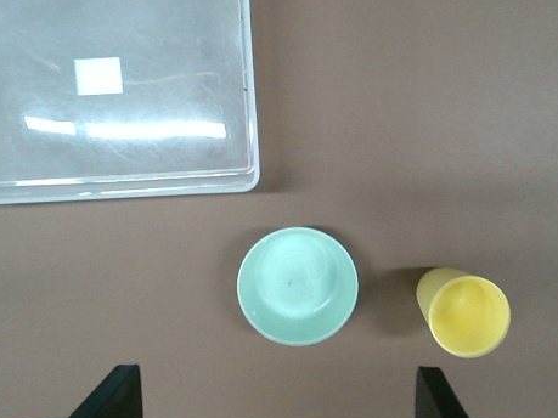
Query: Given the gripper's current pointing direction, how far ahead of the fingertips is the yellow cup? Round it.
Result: 0.31 meters
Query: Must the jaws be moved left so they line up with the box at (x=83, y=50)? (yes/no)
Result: yes
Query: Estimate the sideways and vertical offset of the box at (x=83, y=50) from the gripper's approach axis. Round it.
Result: 0.22 meters left, 0.20 meters up
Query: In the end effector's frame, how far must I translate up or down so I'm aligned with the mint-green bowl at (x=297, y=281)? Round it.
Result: 0.04 meters down
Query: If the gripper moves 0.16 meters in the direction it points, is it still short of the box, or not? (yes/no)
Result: yes
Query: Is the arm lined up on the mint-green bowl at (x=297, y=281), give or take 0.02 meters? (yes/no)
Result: no
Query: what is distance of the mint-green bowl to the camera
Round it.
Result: 0.51 meters
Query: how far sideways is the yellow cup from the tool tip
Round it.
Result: 0.17 meters right
